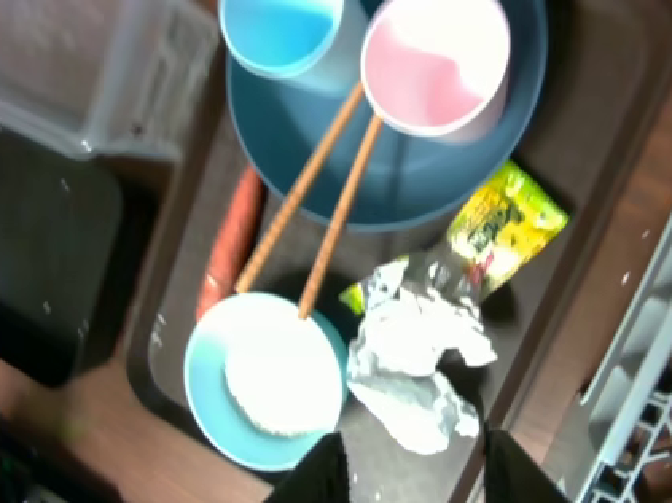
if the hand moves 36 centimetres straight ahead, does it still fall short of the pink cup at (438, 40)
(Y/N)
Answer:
N
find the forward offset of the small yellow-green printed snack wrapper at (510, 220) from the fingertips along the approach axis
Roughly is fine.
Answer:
24 centimetres
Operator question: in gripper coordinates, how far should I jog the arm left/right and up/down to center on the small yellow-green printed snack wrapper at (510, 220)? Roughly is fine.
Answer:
7 centimetres right, then 3 centimetres down
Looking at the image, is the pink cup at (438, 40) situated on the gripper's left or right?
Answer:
right
